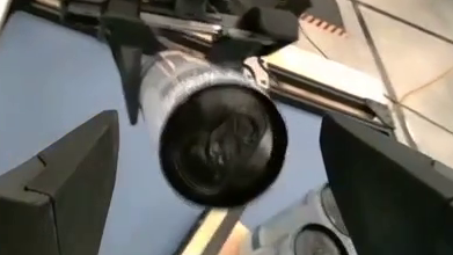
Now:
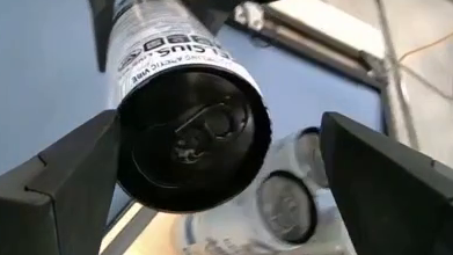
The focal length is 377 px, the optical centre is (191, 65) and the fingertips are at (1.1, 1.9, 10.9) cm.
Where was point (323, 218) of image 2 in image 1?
out of view
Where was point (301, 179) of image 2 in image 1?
[331, 230]
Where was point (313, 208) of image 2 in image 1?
out of view
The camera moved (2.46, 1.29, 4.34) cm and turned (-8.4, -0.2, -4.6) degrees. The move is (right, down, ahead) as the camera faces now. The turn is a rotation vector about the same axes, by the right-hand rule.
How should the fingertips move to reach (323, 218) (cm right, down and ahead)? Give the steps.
Same point in image 1: out of view, so can't triangulate
Estimated depth: about 31.9 cm
Right of the camera: about 11.3 cm
Down from the camera: about 13.1 cm
Offset = (right, down, depth) - fingertips = (11.3, 13.1, 31.9) - (1.1, 1.9, 10.9) = (10.2, 11.2, 21.0) cm
Is that point where the fingertips would close? no
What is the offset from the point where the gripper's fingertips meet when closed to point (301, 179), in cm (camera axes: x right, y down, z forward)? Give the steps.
Same point in image 1: (331, 230)
Lens distortion: small
Without the rotation = (331, 230) rotated by (8.4, 0.2, 4.6) degrees = (314, 178)
Shift in x = 314 - 301 = 13 px
Pixels from centre = 314 - 191 = 123 px
Depth = (focal length * move right - pixels from centre * move ahead) / shift = (377 * 2.46 - 123 * 4.34) / 13 = (927.42 - 533.82) / 13 = 393.6 / 13 = 30.3 cm
Right of the camera = (x - centre x) * depth / focal length = (301 - 191) * 30.3 / 377 = 8.8 cm
Down from the camera = (y - centre y) * depth / focal length = (179 - 65) * 30.3 / 377 = 9.2 cm
Offset = (right, down, depth) - fingertips = (8.8, 9.2, 30.3) - (1.1, 1.9, 10.9) = (7.7, 7.3, 19.4) cm
Is that point where the fingertips would close? no
